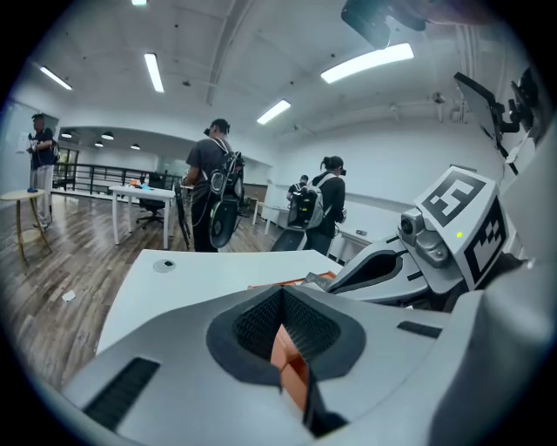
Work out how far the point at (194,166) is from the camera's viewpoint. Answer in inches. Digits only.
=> 35
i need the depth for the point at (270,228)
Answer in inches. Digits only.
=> 157
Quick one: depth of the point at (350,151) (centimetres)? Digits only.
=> 243
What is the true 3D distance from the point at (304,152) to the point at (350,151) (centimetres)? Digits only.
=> 146
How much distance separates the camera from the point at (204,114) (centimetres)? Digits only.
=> 278
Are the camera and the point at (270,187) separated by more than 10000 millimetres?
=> no
